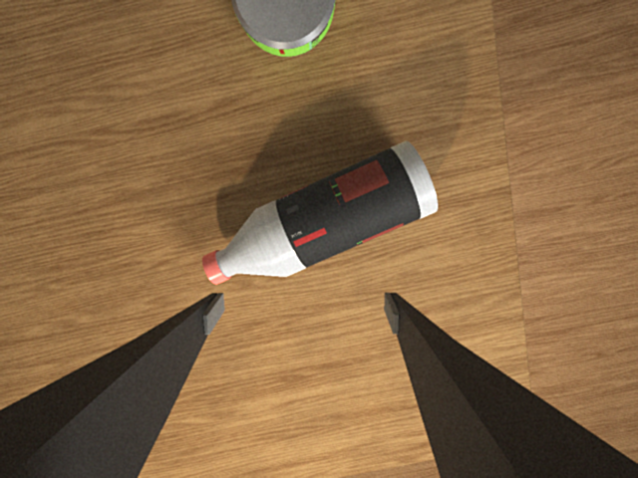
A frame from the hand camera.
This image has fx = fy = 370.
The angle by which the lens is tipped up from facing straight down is 14 deg.
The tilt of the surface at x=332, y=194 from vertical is 51 deg.
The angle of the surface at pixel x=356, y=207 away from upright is 83 deg.
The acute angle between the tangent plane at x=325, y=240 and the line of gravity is 71 deg.
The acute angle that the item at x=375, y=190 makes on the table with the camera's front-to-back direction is 67 deg.
